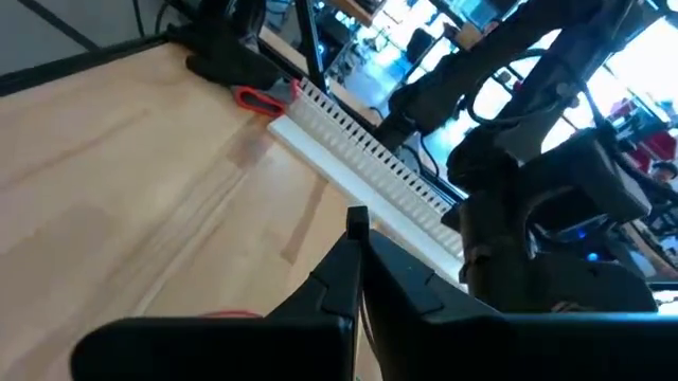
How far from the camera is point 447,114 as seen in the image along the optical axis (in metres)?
0.53

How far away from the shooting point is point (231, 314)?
294 mm

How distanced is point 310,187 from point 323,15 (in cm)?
210.3

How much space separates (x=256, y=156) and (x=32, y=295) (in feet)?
0.87

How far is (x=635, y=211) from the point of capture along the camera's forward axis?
0.710 feet

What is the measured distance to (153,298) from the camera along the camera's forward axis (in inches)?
10.45

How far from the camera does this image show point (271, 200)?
41.0cm

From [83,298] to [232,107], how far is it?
1.005 feet

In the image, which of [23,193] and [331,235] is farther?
[331,235]

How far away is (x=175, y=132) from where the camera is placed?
0.38 meters

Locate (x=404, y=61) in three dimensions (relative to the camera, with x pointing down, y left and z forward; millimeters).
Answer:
(-1390, -739, 3760)

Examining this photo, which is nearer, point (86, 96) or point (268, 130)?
point (86, 96)

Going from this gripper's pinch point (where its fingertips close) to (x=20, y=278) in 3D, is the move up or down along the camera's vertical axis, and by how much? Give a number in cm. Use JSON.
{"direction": "down", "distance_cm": 4.1}

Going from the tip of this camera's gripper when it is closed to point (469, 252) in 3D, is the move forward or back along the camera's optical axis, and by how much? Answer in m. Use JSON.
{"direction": "forward", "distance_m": 0.152}

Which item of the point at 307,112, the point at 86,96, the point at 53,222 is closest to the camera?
the point at 53,222

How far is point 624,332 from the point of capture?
3.5cm

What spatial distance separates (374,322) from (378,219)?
425mm

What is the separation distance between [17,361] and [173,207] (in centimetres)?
15.3

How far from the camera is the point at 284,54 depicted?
2.088 ft

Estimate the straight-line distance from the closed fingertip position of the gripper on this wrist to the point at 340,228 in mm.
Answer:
347

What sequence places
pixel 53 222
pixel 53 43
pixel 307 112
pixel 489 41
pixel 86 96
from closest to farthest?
pixel 53 222 → pixel 86 96 → pixel 489 41 → pixel 307 112 → pixel 53 43

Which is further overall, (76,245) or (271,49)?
(271,49)

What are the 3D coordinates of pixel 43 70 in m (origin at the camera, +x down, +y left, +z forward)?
(-0.115, 0.285, 0.331)

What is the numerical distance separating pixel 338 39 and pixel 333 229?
6.864 feet

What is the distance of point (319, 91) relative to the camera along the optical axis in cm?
54.4

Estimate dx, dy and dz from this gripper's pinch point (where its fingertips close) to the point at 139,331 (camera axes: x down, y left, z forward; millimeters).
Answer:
(-4, 30, -75)

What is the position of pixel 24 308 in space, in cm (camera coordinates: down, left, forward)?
(7.6, 19.9, 21.7)
